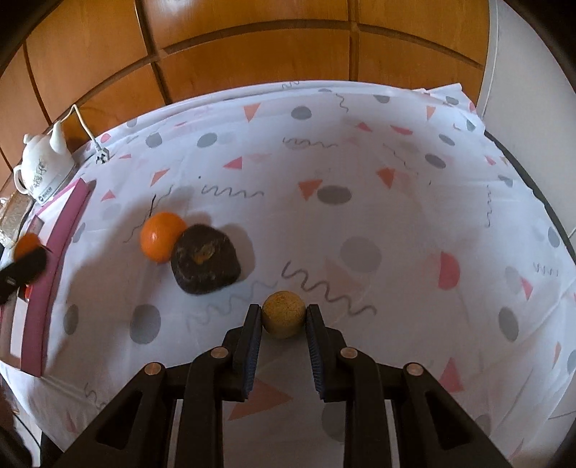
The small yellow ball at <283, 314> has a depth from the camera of 4 inches.
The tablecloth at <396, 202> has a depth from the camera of 7 inches.
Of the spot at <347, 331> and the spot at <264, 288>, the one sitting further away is the spot at <264, 288>.
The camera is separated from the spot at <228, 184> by 8 inches.
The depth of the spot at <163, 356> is 5 inches.
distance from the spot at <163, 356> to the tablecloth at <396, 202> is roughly 9 inches
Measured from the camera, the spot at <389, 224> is 7 inches away.
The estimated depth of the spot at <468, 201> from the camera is 7 inches.
